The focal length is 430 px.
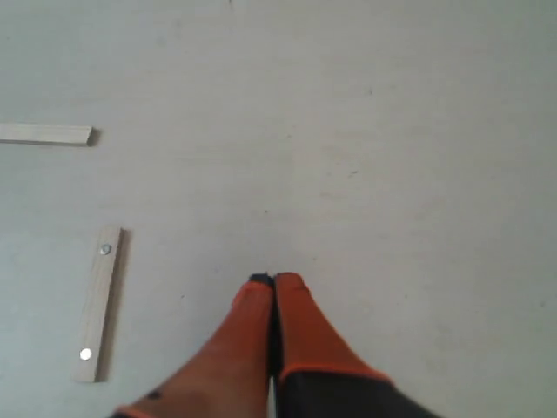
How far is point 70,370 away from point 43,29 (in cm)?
34.5

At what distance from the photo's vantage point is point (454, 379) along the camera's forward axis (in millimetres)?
262

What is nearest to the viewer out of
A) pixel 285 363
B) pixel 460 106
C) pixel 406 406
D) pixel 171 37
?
pixel 406 406

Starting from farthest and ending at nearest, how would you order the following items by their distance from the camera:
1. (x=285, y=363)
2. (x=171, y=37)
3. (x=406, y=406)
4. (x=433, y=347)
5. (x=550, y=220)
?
(x=171, y=37) → (x=550, y=220) → (x=433, y=347) → (x=285, y=363) → (x=406, y=406)

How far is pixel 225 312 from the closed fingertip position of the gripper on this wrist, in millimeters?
191

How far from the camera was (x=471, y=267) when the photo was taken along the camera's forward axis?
287 millimetres

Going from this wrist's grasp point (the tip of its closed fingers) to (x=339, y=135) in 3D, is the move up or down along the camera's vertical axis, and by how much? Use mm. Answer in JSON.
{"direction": "up", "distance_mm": 76}

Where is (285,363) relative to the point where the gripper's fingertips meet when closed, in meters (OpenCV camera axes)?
(0.002, 0.003, -0.033)

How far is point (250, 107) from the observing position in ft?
1.215

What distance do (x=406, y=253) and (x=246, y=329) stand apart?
0.233 metres

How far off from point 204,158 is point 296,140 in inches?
3.06

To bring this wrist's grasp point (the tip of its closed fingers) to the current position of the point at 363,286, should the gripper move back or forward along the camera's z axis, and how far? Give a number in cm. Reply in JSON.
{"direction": "forward", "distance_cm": 17.2}

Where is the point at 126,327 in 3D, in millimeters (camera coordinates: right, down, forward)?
(-107, 97, 306)

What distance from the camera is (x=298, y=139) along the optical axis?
349 mm

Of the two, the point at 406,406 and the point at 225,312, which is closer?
the point at 406,406

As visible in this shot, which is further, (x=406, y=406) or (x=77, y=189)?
(x=77, y=189)

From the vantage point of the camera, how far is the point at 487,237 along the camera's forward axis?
29.4 centimetres

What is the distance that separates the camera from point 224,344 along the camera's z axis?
0.080 meters

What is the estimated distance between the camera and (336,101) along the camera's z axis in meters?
0.360

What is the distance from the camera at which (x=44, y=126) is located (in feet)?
1.276

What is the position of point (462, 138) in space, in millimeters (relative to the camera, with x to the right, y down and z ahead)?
(141, -39, 328)

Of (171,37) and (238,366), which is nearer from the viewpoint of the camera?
(238,366)

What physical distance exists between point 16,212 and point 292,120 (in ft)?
0.792

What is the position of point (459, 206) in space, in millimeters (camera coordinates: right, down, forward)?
(129, 12, 306)

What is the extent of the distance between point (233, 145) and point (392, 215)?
0.140m

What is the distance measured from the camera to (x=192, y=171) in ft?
1.151

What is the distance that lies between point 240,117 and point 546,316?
263 millimetres
